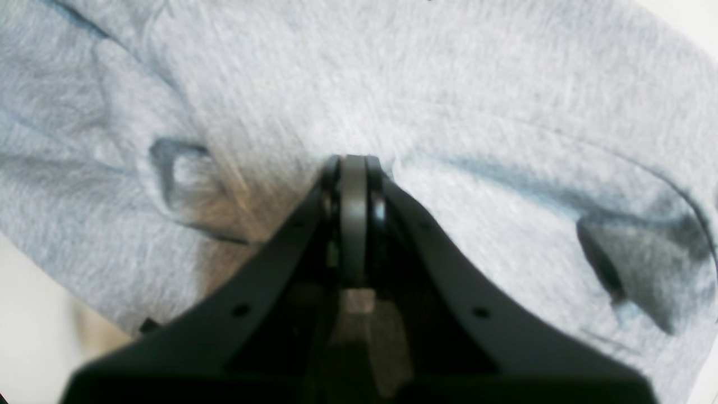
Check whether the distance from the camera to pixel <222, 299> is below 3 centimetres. no
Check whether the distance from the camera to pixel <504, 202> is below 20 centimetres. yes
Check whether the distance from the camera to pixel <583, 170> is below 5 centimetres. no
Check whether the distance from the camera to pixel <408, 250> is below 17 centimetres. yes
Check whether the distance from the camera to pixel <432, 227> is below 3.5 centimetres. no
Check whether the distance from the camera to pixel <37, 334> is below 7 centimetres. no
